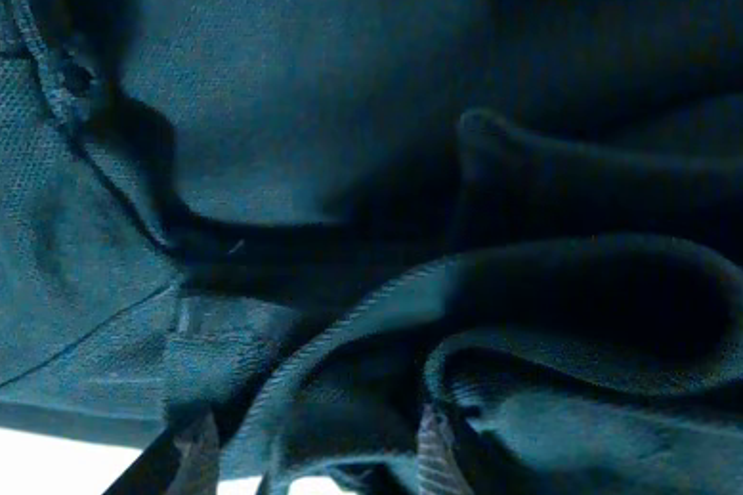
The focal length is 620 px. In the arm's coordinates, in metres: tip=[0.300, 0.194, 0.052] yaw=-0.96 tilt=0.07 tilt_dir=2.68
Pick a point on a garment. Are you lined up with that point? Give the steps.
Garment: at (308, 180)
Spot straight below the gripper: (324, 360)
Error right in the image ~ -0.005 m
Error up in the image ~ 0.024 m
Image right, in the arm's axes = (cos(yaw), sin(yaw)) = (cos(-0.96), sin(-0.96)) = (0.574, -0.819)
Image up, in the arm's axes = (-sin(yaw), cos(yaw)) = (0.819, 0.574)
Move = error right * image right + error up * image up = -0.005 * (0.574, -0.819) + 0.024 * (0.819, 0.574) = (0.017, 0.018) m
Goal = tip + move = (0.300, 0.194) + (0.017, 0.018) = (0.317, 0.212) m
Distance to move = sqrt(0.017**2 + 0.018**2) = 0.025 m
Lined up (within 0.02 m)? 0.025 >= 0.02, so no
